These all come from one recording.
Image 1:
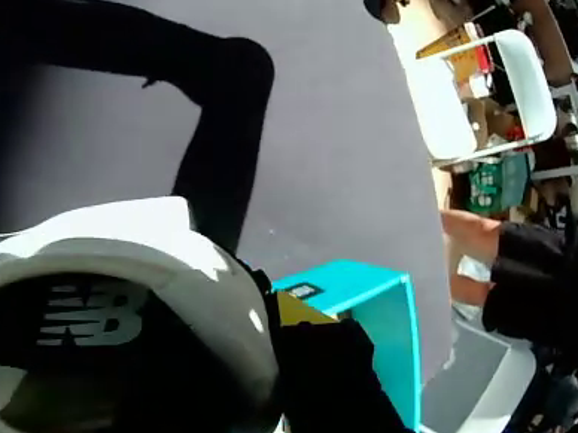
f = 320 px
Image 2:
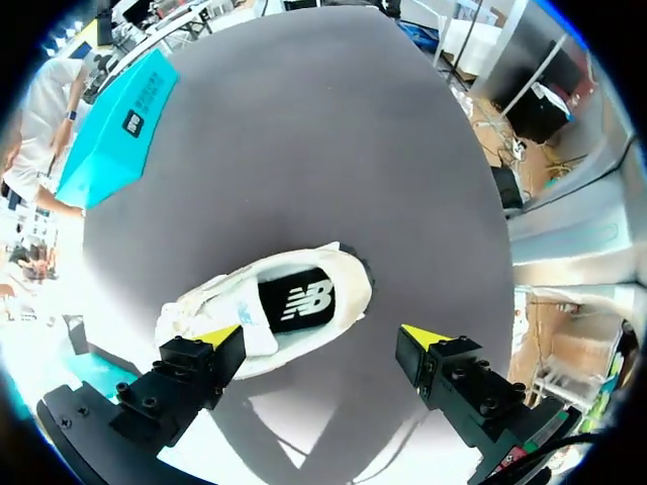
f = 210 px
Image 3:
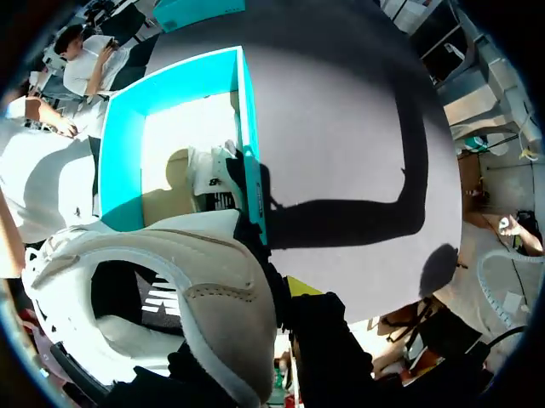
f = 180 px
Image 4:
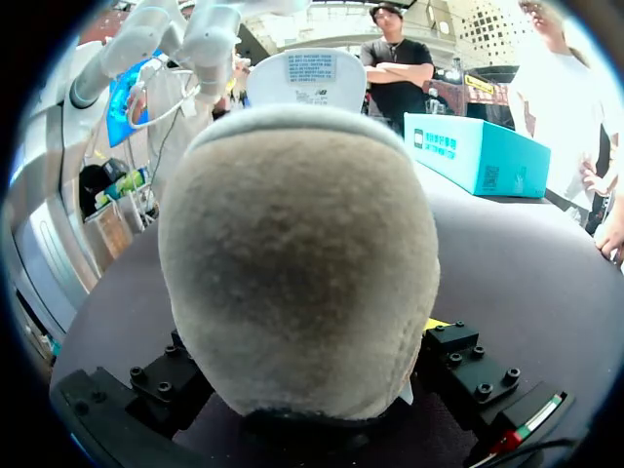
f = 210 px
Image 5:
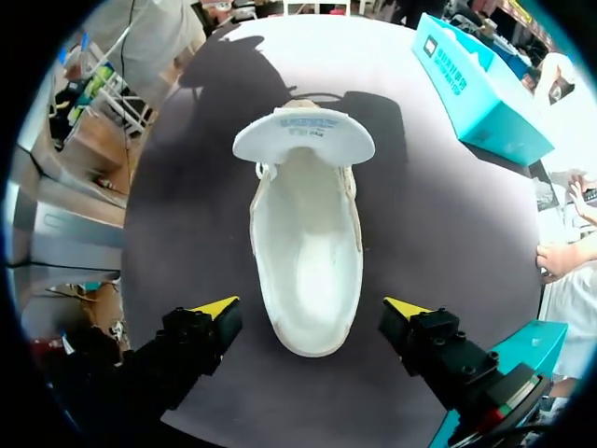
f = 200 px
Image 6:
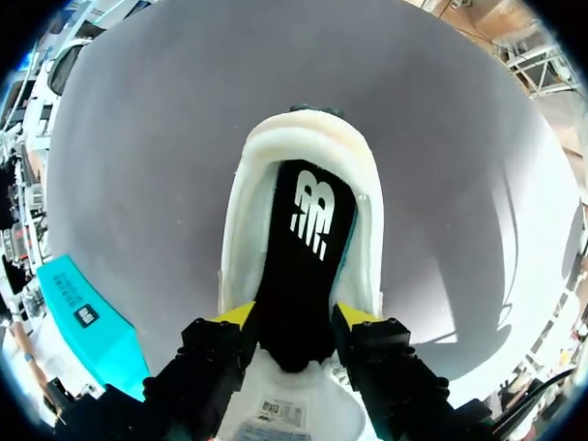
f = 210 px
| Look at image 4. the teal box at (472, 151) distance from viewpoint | 276 mm |
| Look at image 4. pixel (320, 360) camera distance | 42 mm |
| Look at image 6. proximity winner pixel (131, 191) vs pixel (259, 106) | pixel (259, 106) |
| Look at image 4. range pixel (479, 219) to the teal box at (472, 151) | 148 mm |
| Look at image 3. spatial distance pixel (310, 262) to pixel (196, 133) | 368 mm |
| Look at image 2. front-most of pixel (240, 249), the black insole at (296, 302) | the black insole at (296, 302) |
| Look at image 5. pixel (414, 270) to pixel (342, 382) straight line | 186 mm |
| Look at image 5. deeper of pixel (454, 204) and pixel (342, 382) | pixel (454, 204) |
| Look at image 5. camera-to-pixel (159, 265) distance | 238 mm |
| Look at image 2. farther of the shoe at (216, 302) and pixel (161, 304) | pixel (161, 304) |
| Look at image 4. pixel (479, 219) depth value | 228 mm |
